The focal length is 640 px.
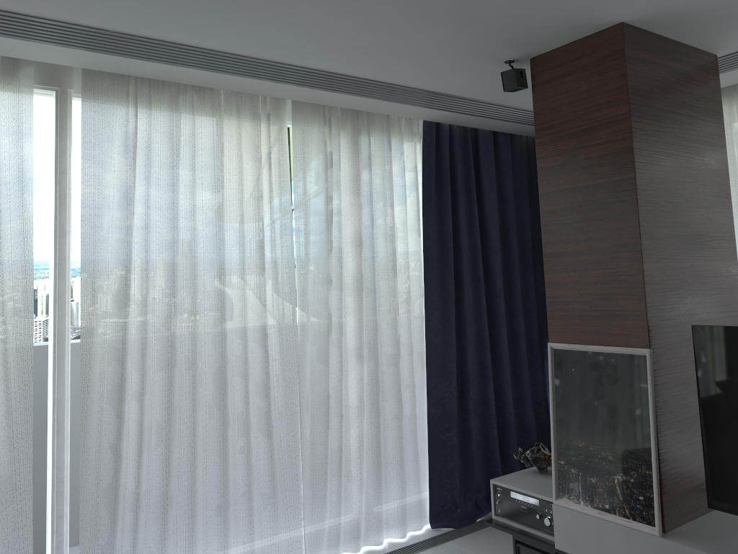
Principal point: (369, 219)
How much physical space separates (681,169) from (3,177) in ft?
9.82

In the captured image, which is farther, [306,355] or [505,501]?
[306,355]

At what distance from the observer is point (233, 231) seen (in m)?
3.39

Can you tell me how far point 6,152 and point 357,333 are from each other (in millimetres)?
2023

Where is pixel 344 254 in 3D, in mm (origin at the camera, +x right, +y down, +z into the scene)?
(-148, 204, 3799)

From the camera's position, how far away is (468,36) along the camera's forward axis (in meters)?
2.76

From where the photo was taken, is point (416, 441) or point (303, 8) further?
point (416, 441)

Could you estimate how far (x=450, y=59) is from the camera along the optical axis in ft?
9.95

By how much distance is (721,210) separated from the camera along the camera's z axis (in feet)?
9.77

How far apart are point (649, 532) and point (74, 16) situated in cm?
295

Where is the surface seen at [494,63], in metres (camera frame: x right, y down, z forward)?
(0.61, -0.77, 3.12)

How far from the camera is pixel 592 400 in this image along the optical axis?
271 cm

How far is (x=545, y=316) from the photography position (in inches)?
185

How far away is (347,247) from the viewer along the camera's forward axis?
3.80 m

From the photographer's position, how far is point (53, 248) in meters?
2.97

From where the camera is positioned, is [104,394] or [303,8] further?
[104,394]

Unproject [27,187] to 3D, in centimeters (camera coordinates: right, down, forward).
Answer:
(-153, -14, 285)

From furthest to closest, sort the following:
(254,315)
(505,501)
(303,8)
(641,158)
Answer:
(254,315) > (505,501) > (641,158) > (303,8)

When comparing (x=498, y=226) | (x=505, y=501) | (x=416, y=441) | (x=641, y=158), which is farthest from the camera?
(x=498, y=226)

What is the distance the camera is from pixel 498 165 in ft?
15.1

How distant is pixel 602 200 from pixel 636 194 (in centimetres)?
16

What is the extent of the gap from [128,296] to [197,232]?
1.55 feet

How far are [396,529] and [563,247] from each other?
6.69 ft
